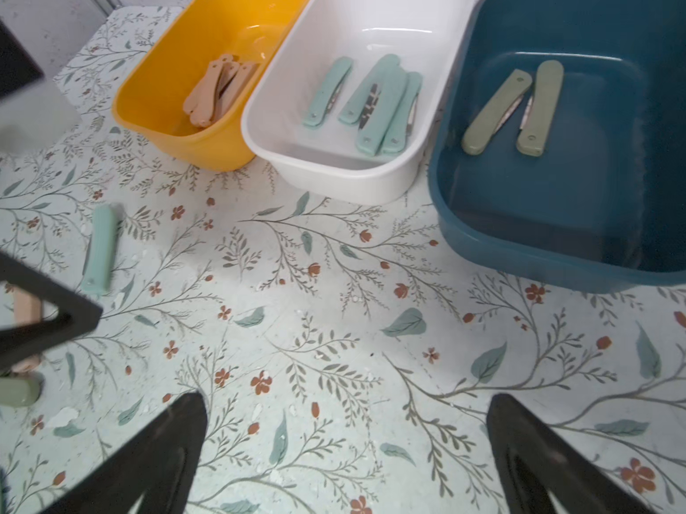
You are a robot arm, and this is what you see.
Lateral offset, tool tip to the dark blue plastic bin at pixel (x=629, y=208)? Right by 8.5 inches
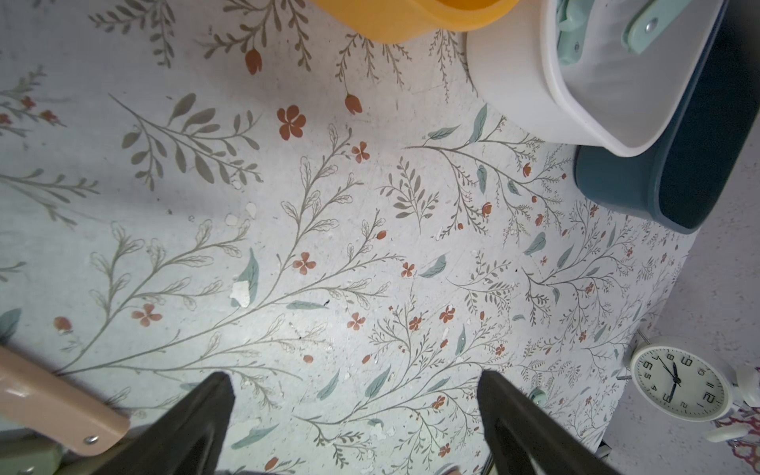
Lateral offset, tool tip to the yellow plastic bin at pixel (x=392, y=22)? Right by 0.5 inches
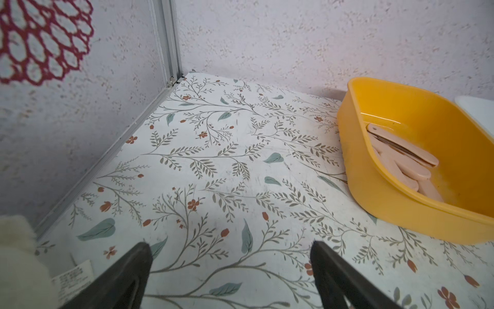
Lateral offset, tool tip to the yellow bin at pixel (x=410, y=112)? Right by 12.4 inches
